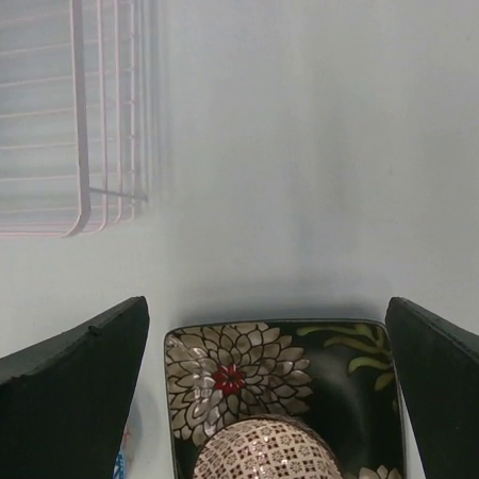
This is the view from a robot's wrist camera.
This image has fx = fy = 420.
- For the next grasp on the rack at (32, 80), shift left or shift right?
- Left
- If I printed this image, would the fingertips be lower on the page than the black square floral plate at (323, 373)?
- No
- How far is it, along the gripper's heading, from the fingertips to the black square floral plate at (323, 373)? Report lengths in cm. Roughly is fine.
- 5 cm
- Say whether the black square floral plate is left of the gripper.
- No
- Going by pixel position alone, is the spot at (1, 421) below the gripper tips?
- Yes
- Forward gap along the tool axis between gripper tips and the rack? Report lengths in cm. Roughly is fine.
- 30 cm
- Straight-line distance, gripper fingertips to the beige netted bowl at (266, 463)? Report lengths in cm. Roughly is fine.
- 18 cm
